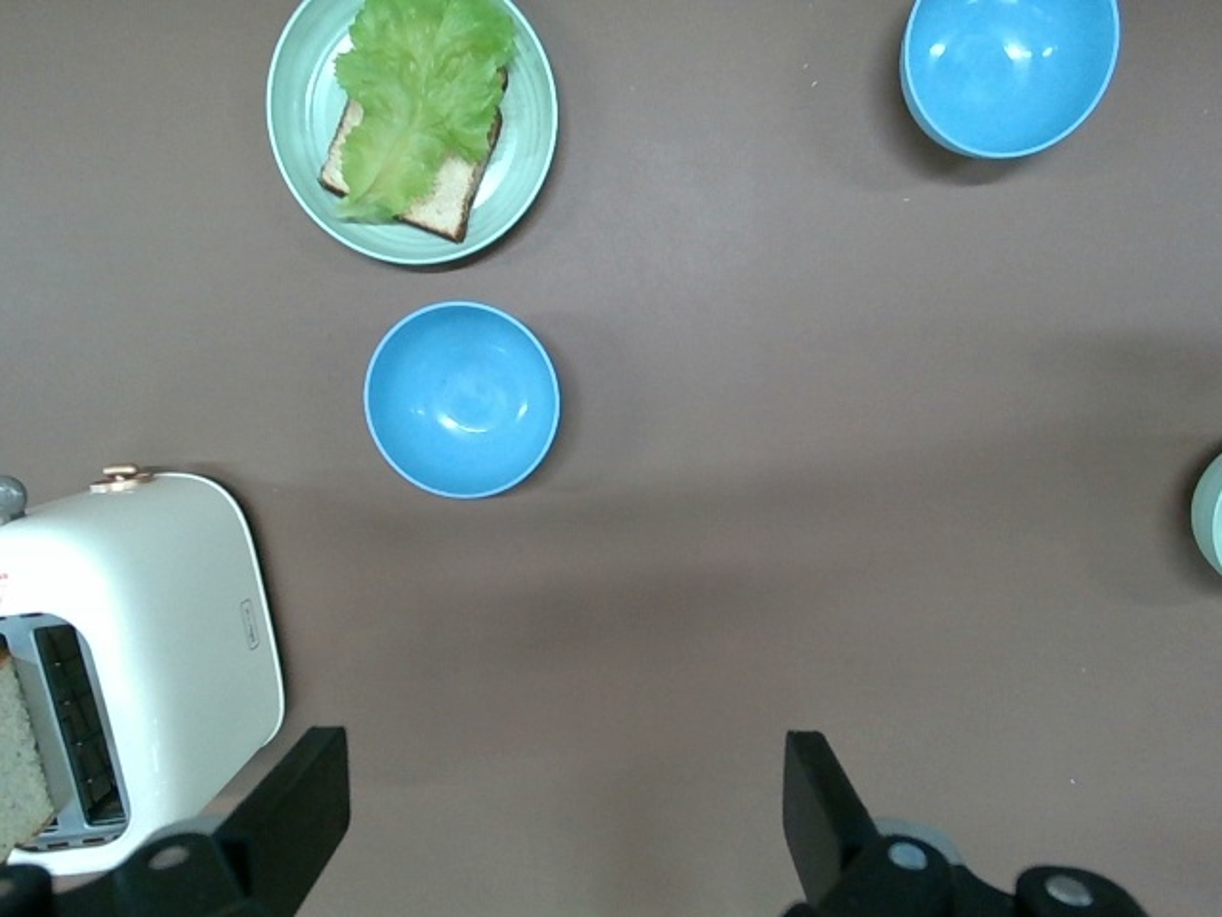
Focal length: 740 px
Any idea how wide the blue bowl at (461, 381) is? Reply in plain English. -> The breadth of the blue bowl at (461, 381) is about 0.134 meters.
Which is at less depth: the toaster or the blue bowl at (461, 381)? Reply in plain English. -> Between the toaster and the blue bowl at (461, 381), the lens is nearest to the toaster.
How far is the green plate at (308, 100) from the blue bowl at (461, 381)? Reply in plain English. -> A straight line from the green plate at (308, 100) to the blue bowl at (461, 381) would be 0.222 meters long.
